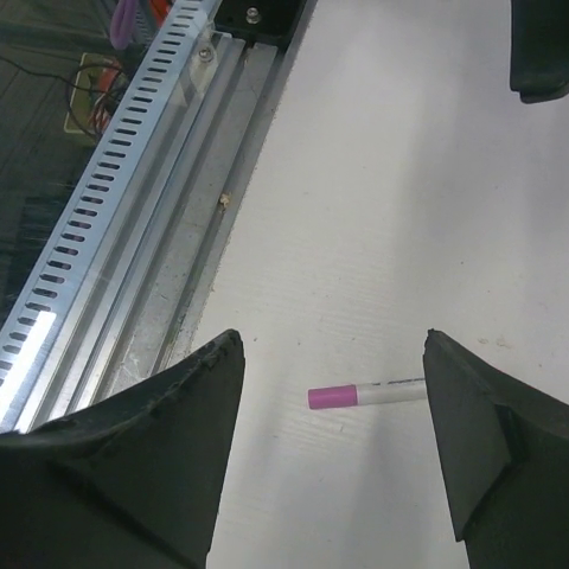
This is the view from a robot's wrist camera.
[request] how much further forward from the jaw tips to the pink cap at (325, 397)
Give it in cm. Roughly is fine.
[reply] The pink cap at (325, 397): 5 centimetres.
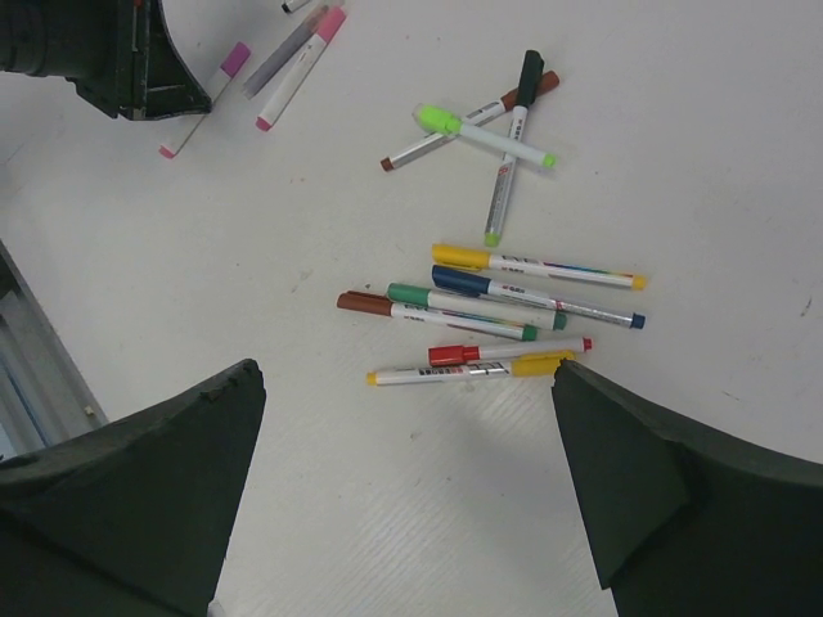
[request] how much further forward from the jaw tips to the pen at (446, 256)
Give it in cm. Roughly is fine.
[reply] The pen at (446, 256): 17 centimetres.
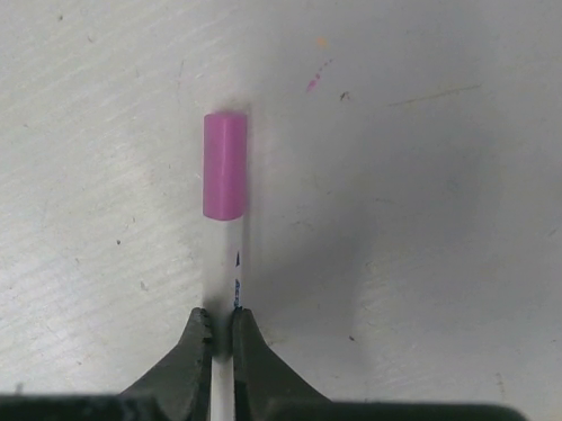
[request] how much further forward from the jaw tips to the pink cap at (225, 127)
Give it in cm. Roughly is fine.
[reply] The pink cap at (225, 127): 3 centimetres.
